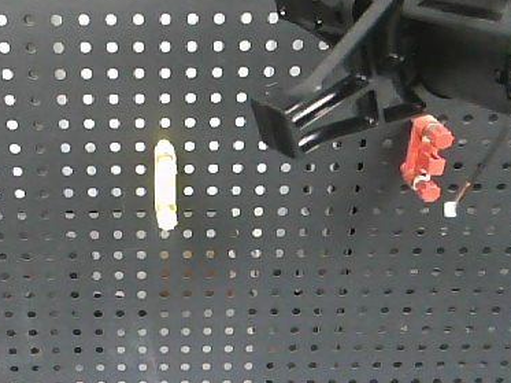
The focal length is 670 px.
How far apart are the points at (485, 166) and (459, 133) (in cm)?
3.1
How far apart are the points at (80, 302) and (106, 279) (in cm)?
2.6
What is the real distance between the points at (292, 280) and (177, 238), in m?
0.087
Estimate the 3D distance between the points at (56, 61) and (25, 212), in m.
0.102
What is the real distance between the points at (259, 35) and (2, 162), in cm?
17.7
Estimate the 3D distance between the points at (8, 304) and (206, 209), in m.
0.154
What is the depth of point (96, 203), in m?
0.446
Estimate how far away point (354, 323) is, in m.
0.489
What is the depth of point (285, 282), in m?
0.472
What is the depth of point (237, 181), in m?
0.440
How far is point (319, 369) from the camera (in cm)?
50.6
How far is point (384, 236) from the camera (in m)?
0.461
